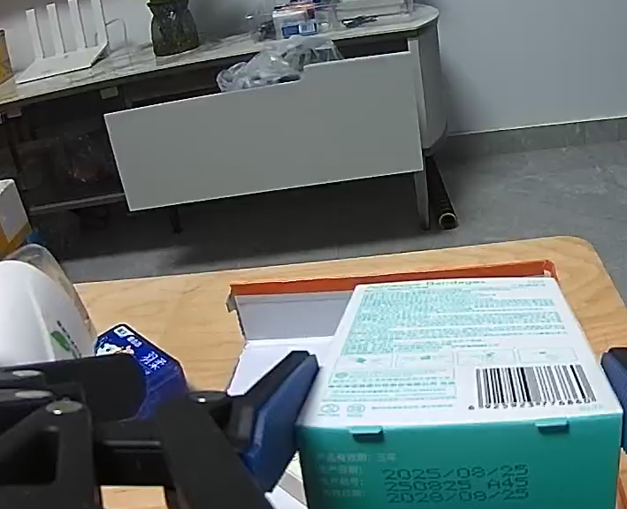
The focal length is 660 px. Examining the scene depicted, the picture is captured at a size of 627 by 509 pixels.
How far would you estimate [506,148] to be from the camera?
1700 mm

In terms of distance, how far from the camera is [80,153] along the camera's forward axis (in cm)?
146.3

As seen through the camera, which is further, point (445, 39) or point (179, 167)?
point (445, 39)

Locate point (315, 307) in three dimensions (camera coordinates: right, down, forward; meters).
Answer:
(0.001, 0.037, 0.473)

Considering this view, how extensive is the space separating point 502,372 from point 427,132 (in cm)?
120.4

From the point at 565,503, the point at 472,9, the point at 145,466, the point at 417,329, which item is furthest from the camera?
the point at 472,9

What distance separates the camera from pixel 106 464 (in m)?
0.09

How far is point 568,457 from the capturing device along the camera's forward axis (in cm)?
11.2

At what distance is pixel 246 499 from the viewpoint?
0.237 ft

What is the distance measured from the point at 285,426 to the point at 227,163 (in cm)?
117.4

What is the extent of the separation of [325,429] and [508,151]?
1.70 metres

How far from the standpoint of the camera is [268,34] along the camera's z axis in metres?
1.35

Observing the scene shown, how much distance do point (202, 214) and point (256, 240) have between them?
24.5 cm

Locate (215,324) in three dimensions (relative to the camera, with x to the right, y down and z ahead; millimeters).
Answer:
(-81, 57, 531)

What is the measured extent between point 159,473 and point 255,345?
398 mm

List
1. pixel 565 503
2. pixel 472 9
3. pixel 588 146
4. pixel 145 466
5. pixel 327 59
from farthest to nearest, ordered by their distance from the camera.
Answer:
pixel 588 146 > pixel 472 9 > pixel 327 59 > pixel 565 503 > pixel 145 466

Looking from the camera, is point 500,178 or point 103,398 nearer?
point 103,398

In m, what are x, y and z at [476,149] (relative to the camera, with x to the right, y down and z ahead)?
(0.433, -0.281, 1.718)

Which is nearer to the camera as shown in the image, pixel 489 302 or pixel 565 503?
pixel 565 503

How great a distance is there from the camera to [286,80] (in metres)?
1.20

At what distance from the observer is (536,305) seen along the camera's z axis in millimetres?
168

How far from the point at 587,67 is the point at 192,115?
1027mm

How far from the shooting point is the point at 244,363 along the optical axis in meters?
0.47
